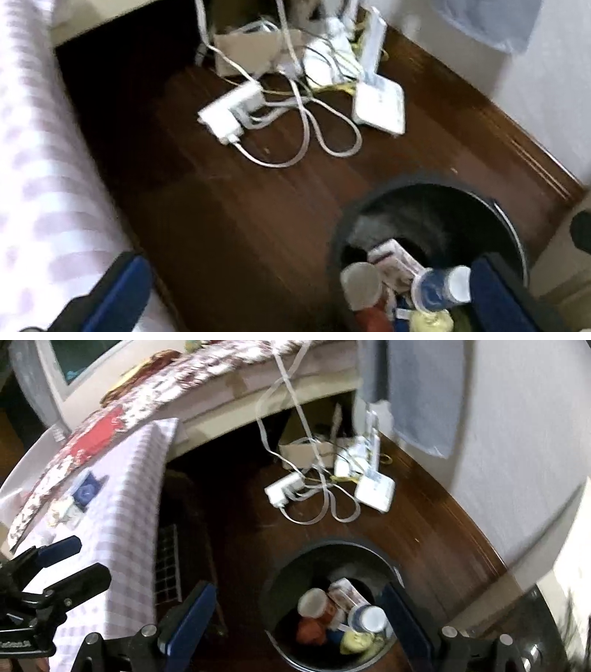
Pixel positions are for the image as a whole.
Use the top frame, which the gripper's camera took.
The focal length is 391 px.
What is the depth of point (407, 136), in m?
0.820
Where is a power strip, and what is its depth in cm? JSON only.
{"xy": [230, 114], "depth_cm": 75.2}
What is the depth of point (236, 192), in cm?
70.7
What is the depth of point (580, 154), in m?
0.661
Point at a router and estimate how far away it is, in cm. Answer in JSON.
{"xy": [381, 106], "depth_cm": 81.4}
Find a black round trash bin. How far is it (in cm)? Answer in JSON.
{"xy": [500, 222], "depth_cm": 43.2}
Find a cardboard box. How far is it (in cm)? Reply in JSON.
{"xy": [246, 43], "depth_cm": 81.9}
